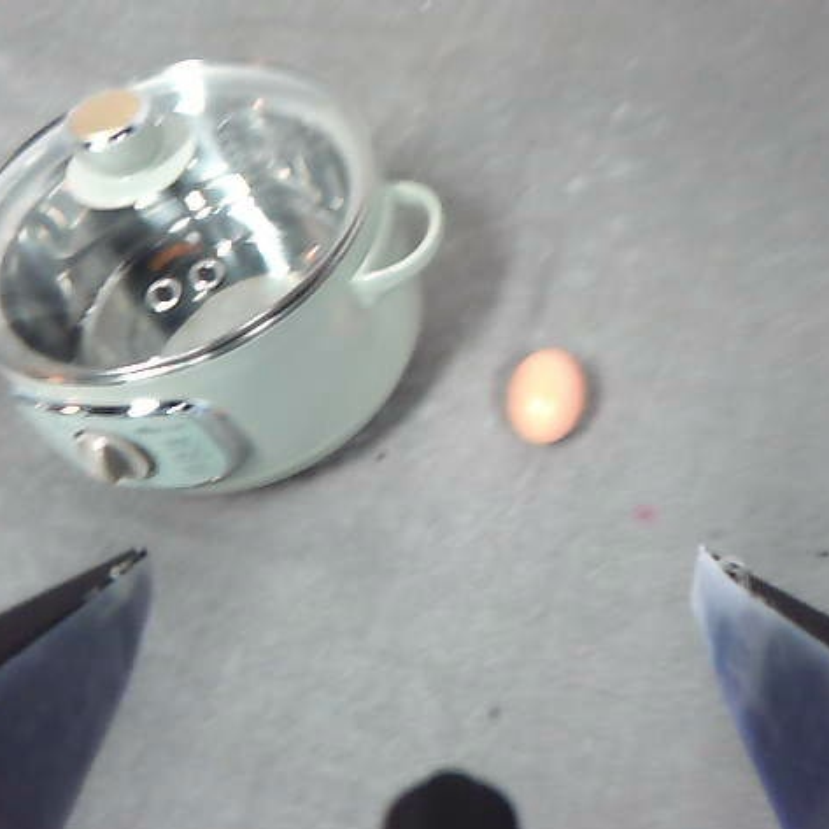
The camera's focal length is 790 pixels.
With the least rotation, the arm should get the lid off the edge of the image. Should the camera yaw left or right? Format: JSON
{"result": "right"}
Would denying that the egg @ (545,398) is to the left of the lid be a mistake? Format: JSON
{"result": "no"}
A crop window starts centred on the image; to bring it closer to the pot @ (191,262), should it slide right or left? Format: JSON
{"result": "left"}
